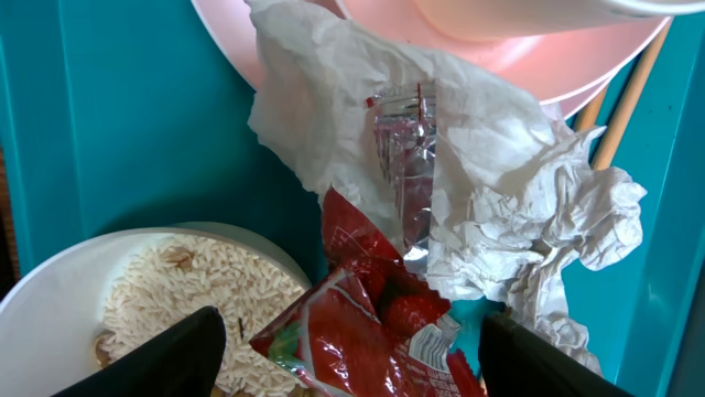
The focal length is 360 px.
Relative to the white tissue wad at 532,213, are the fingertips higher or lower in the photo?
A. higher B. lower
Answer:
B
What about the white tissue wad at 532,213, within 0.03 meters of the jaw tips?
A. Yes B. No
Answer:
B
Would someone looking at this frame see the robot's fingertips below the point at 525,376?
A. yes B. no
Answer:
B
